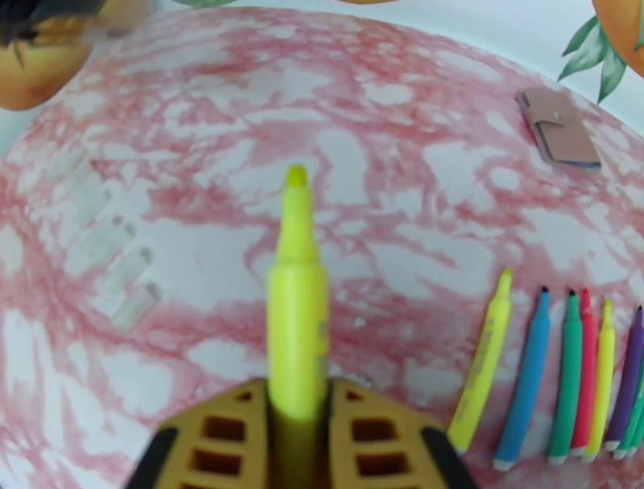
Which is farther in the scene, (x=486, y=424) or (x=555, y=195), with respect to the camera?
(x=555, y=195)

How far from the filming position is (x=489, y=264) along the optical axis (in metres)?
0.201

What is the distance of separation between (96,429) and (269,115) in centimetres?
29.1

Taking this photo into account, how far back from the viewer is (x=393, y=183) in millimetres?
239

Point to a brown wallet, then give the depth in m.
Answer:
[560,129], 0.240 m

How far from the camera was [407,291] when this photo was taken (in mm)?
198

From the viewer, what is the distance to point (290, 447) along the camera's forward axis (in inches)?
2.81

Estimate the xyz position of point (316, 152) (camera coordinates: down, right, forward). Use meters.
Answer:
(-0.062, 0.009, 0.260)

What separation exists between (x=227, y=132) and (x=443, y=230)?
0.642ft

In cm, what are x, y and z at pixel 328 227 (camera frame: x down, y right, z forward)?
(-0.3, 1.6, 22.5)

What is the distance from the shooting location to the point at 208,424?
0.067m

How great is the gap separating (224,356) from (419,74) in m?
0.317

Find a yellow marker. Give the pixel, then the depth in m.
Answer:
(296, 306), 0.081 m

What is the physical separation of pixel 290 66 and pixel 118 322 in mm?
294

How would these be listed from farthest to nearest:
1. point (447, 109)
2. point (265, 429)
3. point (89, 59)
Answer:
1. point (89, 59)
2. point (447, 109)
3. point (265, 429)

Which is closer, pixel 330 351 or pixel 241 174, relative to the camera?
pixel 330 351

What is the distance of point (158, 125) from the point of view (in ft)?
0.976

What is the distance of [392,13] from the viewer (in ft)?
1.272

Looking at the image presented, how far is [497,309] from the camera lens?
0.175 meters
